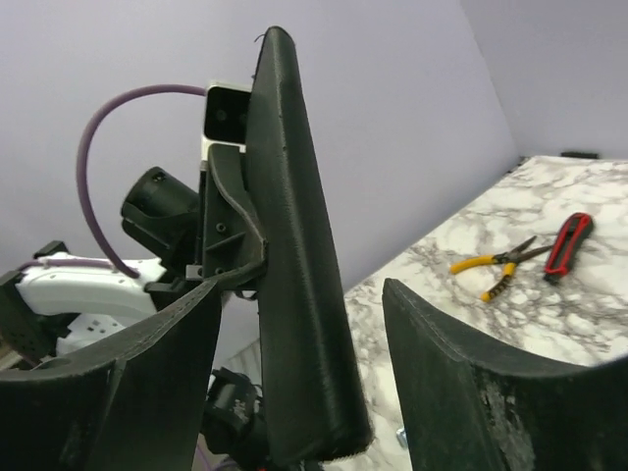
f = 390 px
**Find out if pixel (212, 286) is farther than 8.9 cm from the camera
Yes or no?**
Yes

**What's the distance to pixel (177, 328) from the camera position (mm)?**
Roughly 100 mm.

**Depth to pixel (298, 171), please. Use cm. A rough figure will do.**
It's 16 cm away.

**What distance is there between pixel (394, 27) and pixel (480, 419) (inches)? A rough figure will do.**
approx 33 in

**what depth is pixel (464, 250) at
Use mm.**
The depth is 712 mm.

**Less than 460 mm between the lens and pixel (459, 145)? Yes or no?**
No

